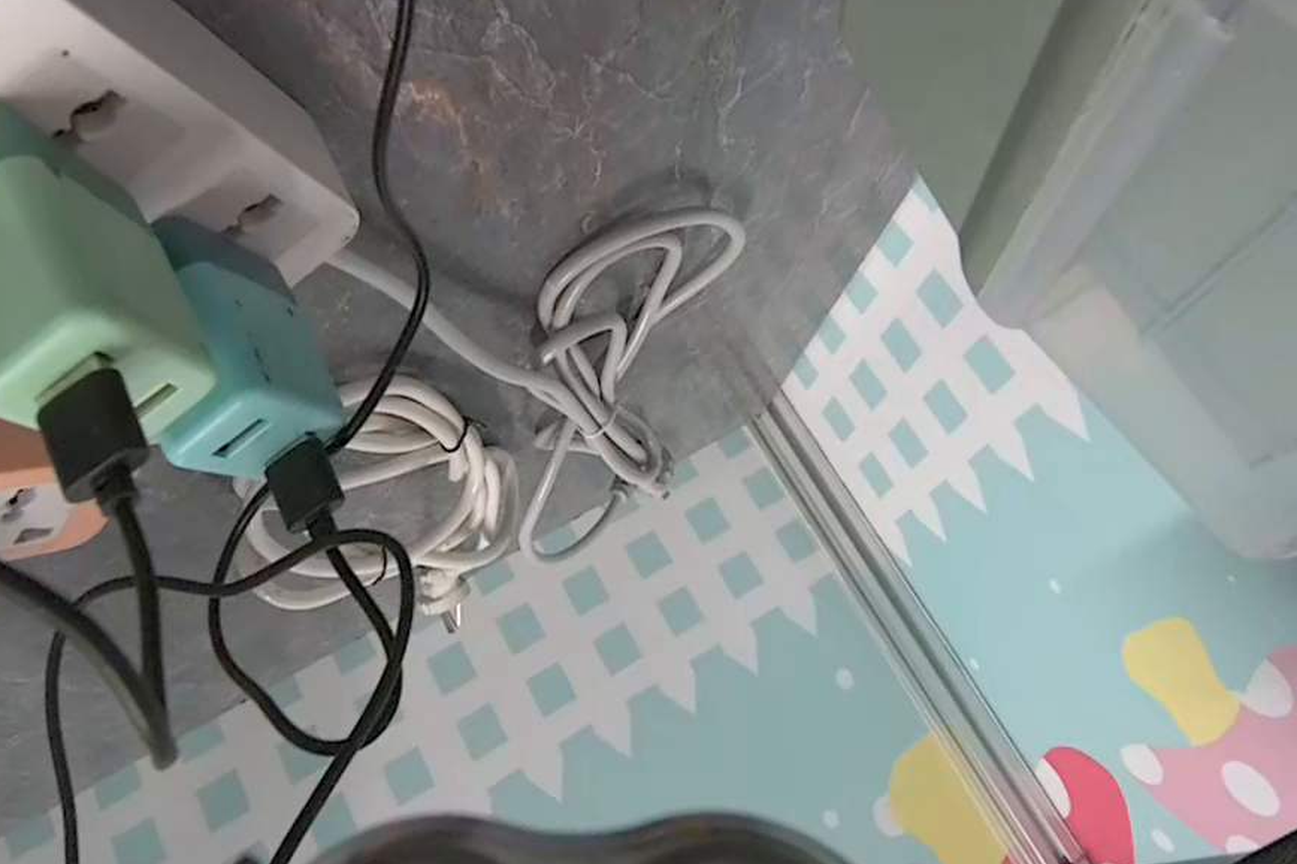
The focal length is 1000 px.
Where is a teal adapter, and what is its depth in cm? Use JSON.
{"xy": [272, 405], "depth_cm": 20.5}
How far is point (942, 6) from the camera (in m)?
0.268
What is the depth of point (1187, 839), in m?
0.643
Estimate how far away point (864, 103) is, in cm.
43.6
